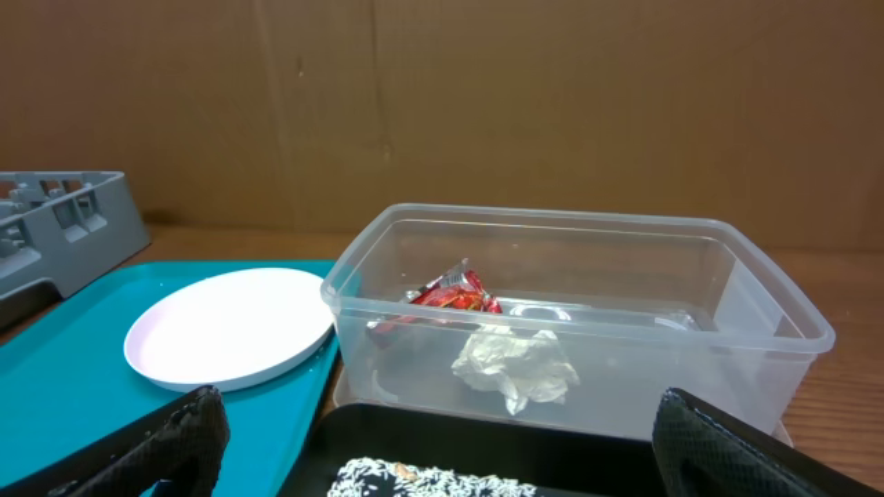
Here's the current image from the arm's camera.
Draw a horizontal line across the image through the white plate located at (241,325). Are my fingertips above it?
No.

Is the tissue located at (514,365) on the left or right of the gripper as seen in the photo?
Right.

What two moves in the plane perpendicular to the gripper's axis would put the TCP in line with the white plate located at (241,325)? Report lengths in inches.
Left 7.6 in and down 7.0 in.

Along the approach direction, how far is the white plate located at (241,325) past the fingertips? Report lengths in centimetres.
28.9 cm.

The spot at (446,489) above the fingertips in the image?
No.

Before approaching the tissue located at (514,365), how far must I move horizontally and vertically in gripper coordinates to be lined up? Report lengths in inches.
Right 1.9 in and down 4.8 in.

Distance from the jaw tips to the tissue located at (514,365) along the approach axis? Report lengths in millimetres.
166 mm.

